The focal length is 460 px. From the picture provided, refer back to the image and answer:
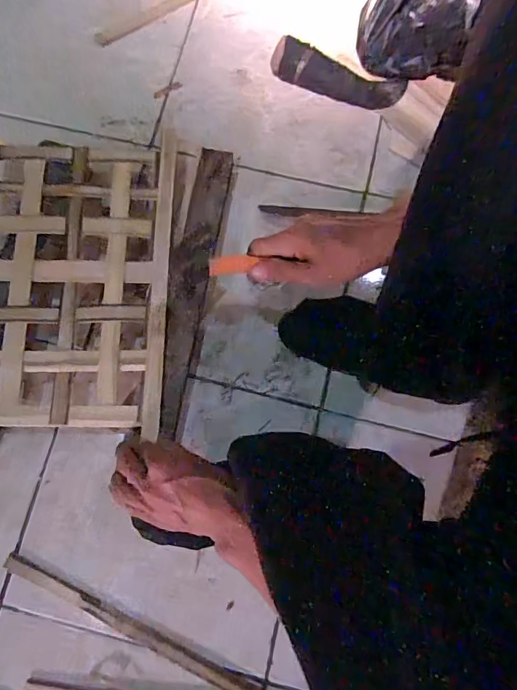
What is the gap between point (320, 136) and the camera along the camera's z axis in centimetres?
65.7

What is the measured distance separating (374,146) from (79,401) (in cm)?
51.6

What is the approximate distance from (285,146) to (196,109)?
13.6cm

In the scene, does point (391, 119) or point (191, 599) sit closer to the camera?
point (191, 599)

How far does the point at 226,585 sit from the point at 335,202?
49.3 centimetres

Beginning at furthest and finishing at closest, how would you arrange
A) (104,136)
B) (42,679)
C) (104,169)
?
(104,136), (104,169), (42,679)

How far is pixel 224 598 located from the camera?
0.490 m

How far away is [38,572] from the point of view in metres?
0.469

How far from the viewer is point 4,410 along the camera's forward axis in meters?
0.469

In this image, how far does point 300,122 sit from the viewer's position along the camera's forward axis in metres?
0.658

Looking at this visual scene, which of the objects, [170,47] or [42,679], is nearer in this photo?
[42,679]

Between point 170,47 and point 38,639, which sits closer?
point 38,639

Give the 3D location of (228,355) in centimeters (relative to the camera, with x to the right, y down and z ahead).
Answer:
(-4.0, 1.4, 56.6)

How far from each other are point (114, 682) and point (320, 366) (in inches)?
16.34

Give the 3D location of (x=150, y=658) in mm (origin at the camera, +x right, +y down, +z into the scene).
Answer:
(-115, 332, 459)

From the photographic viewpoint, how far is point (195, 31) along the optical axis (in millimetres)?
676

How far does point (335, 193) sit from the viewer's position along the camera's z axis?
63.3cm

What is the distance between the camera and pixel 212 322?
1.874ft

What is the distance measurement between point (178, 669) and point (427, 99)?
2.531 ft

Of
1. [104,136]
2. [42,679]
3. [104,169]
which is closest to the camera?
[42,679]

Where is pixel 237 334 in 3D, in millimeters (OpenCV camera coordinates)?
(-29, -13, 575)

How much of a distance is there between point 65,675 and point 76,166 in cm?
57.7

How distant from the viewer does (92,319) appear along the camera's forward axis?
1.645ft
